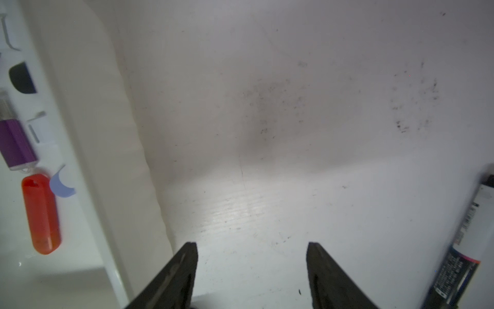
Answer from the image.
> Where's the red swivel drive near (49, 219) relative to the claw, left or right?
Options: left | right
left
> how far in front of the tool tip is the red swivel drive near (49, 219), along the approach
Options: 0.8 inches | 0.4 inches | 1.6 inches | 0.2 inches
1.6 inches
